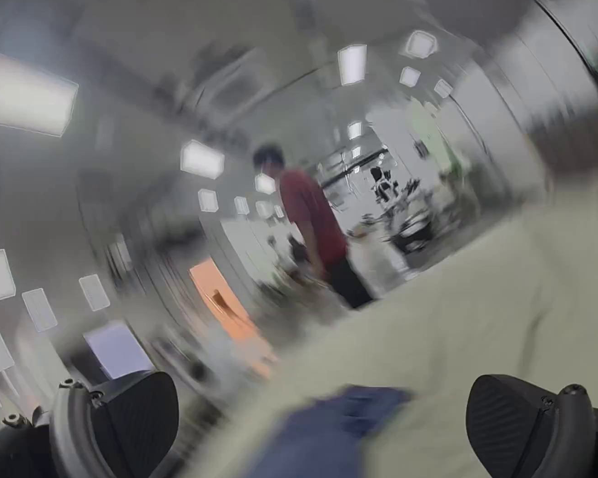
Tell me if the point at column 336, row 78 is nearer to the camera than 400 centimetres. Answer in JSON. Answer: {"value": false}
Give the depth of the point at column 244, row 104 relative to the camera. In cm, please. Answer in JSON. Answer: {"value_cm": 359.1}
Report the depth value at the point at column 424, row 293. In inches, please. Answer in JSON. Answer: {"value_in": 36.6}
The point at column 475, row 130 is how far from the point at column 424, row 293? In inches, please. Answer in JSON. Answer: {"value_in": 128.7}
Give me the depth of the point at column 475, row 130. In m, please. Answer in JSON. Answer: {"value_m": 2.856}
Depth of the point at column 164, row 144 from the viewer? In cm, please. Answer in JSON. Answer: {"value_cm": 592.5}
